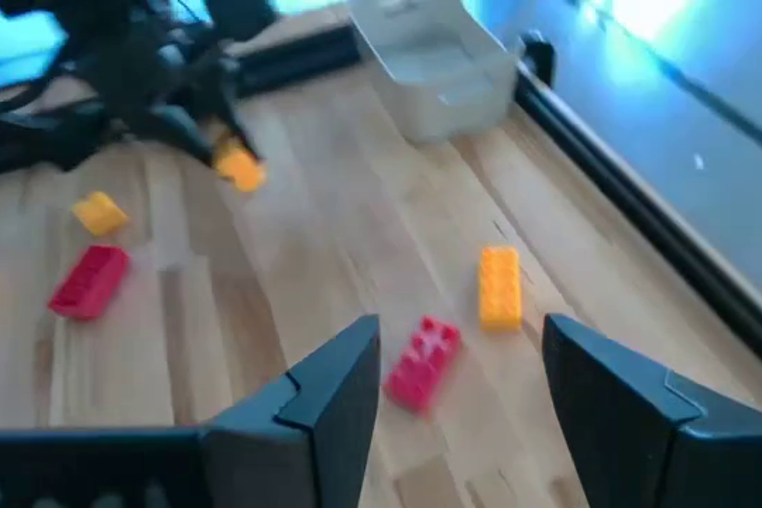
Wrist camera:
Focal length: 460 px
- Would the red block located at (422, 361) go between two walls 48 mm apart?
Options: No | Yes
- Yes
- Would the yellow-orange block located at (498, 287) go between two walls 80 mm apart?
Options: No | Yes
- Yes
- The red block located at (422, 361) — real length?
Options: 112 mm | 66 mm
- 66 mm
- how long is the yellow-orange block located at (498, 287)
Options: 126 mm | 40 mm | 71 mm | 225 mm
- 71 mm
